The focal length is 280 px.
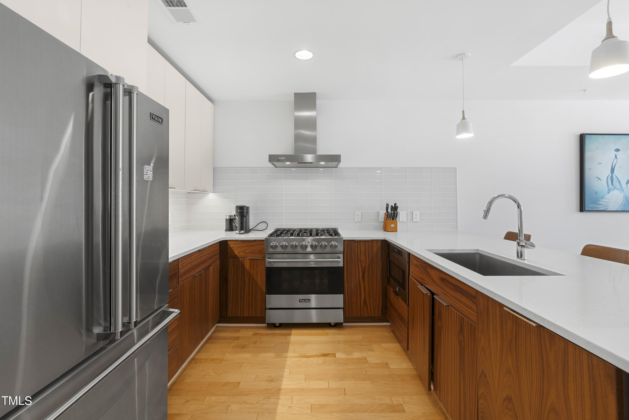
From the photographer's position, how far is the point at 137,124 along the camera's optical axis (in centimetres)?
101

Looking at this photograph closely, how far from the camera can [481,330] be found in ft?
3.71

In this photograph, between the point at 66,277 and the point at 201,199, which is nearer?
the point at 66,277

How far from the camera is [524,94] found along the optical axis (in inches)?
122

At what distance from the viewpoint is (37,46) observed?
67 cm

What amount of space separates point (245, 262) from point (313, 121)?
1.67 meters

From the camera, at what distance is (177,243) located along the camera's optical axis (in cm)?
229

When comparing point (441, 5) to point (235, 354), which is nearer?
point (441, 5)

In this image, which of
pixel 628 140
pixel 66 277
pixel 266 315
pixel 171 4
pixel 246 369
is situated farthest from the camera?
pixel 628 140

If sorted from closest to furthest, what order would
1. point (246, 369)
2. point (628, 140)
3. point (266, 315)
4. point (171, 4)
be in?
point (171, 4) < point (246, 369) < point (266, 315) < point (628, 140)

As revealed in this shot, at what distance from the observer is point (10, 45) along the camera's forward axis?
2.00 feet

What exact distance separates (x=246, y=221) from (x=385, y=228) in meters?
1.51

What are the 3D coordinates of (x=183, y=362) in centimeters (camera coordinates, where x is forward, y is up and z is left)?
(190, -102, 88)

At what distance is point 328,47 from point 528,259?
1921 millimetres

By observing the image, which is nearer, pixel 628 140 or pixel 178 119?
pixel 178 119

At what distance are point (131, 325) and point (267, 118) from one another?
2771mm

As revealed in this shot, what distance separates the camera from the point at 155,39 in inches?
81.6

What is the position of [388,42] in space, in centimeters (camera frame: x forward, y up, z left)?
(207, 122, -54)

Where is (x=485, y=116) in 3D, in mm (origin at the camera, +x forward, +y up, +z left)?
(3299, 1087, -1985)

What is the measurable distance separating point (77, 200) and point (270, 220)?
2536 mm

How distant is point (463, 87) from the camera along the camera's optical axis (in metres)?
2.92

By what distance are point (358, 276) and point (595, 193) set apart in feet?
9.53

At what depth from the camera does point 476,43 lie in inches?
82.6
